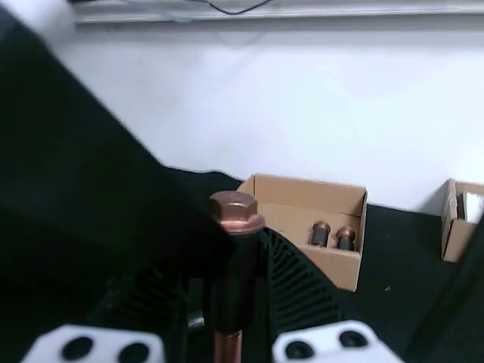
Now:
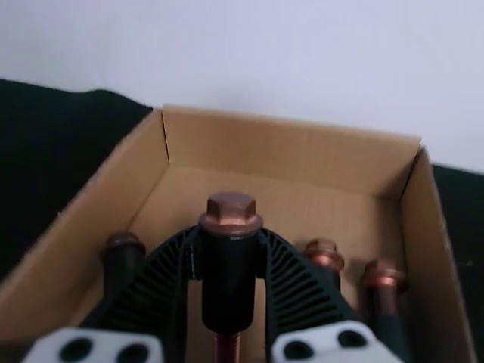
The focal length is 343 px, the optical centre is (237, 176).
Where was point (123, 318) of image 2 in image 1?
on the gripper
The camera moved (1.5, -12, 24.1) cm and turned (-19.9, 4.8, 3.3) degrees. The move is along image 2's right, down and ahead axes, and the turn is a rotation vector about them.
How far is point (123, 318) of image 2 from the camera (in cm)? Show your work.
Same point in image 1: it moves with the camera, so can't triangulate
Depth by eye ≈ 8.3 cm
